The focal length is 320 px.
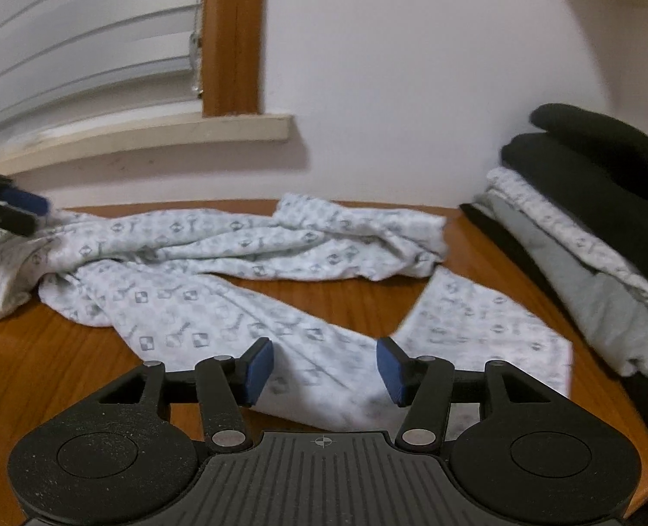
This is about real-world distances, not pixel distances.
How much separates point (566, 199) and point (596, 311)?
0.133m

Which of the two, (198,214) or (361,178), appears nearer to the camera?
(198,214)

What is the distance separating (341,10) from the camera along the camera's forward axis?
1.024ft

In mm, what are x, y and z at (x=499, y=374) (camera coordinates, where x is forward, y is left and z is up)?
(81, -51, -32)

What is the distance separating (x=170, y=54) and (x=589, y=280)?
1.893 feet

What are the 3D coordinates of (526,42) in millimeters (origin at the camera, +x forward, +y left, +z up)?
(319, -290, 320)

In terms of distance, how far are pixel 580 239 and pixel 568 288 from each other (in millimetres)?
52

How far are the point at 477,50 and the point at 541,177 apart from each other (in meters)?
0.194

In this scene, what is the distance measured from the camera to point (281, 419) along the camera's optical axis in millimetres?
139

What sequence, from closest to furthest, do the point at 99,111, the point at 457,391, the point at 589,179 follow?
the point at 457,391 < the point at 589,179 < the point at 99,111

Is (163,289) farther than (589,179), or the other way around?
(589,179)

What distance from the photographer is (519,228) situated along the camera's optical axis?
1.055ft

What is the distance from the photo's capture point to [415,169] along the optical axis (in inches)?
16.35

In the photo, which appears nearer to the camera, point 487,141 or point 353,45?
point 353,45

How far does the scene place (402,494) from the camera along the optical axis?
1.66 inches

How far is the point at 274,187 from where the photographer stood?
41.7cm

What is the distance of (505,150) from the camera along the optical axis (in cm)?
38.7

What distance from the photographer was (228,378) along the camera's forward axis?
90 millimetres

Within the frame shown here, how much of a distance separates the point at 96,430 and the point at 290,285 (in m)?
0.207

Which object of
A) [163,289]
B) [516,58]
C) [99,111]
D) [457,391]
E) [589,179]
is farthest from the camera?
[99,111]

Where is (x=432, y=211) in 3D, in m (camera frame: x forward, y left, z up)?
(0.422, -0.147, 0.070)

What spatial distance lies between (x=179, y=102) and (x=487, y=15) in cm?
47.5

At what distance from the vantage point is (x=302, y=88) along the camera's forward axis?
361mm
